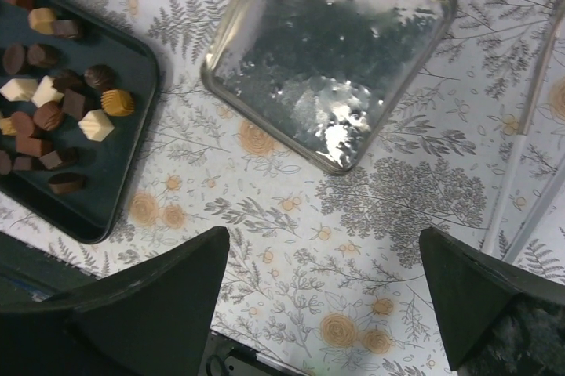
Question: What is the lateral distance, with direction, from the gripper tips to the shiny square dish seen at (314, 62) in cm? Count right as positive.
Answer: -1

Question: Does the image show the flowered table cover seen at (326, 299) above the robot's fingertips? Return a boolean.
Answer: False

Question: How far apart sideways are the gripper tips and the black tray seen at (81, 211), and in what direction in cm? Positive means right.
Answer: -30

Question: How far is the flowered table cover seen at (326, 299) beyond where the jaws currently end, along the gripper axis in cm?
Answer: 6

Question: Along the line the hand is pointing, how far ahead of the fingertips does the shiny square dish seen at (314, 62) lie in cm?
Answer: 21

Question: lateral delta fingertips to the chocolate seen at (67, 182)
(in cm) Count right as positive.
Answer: -30

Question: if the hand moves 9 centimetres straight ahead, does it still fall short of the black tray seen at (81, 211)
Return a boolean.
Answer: True

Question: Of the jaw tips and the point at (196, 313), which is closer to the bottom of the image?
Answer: The point at (196, 313)

